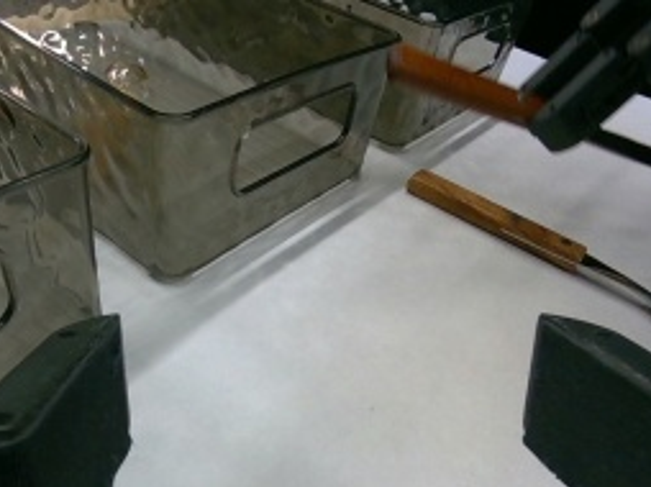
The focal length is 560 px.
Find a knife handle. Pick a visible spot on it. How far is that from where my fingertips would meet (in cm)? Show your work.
Where the fingertips would meet: at (329, 344), depth ≈ 11.4 cm
Knife handle: at (457, 85), depth ≈ 23.4 cm
Ahead = object depth − fingertip depth = 23.4 − 11.4 = 12.0 cm
Right of the fingertips ≈ 6.5 cm
Down from the fingertips ≈ -10.1 cm
Straight-line distance = √(ahead² + right² + down²) = √(12.0² + 6.5² + (-10.1)²) = 17.0 cm
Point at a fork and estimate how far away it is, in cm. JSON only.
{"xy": [570, 257], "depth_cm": 27.6}
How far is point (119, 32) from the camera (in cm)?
40.7
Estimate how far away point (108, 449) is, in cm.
9.0
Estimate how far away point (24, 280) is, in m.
0.166
